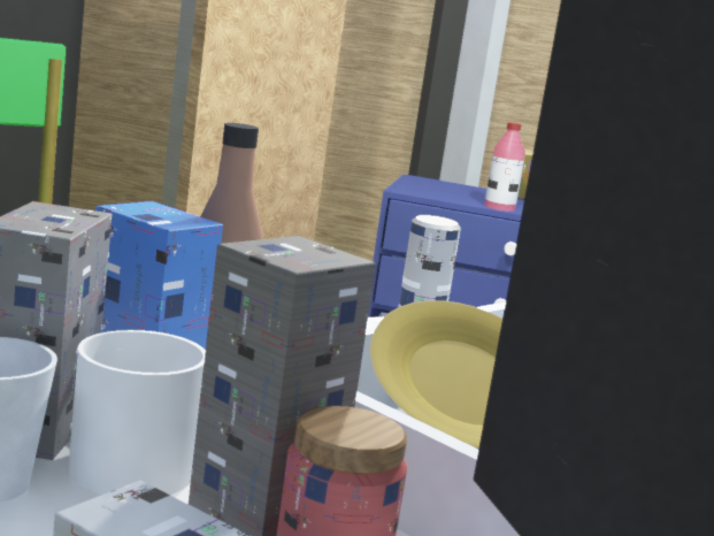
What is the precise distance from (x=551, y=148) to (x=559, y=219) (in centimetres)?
3.9

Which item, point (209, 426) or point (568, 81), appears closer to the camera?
point (568, 81)

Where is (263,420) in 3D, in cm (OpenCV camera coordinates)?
(-5.5, 8.9, 61.7)

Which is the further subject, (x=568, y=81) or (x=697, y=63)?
(x=568, y=81)

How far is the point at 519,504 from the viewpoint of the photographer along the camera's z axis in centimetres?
55.5

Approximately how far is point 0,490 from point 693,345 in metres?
0.467

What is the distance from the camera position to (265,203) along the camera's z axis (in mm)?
2699

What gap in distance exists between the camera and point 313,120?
2.714 metres

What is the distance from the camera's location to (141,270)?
0.865m

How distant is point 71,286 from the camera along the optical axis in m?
0.736

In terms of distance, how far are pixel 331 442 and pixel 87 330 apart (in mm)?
291

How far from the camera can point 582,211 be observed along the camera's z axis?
1.676 feet

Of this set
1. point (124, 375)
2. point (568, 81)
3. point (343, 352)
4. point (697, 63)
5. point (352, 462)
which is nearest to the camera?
point (697, 63)

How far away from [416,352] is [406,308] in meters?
0.041

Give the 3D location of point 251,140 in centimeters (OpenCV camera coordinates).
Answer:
(-9.1, -10.9, 90.0)

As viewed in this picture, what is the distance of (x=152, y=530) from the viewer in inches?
21.26

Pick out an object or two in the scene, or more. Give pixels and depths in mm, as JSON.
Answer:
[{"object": "mug", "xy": [135, 411], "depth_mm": 701}, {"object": "box", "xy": [45, 293], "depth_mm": 726}, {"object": "can", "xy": [429, 260], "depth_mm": 1116}]

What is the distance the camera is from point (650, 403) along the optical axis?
44.7 centimetres
